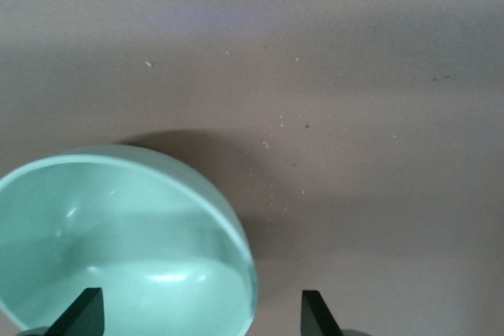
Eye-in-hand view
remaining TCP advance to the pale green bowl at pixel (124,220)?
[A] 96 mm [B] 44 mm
B
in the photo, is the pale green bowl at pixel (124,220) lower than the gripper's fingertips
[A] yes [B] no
B
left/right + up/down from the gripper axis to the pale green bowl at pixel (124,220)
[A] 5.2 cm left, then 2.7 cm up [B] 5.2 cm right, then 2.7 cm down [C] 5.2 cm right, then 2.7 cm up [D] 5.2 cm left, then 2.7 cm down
A
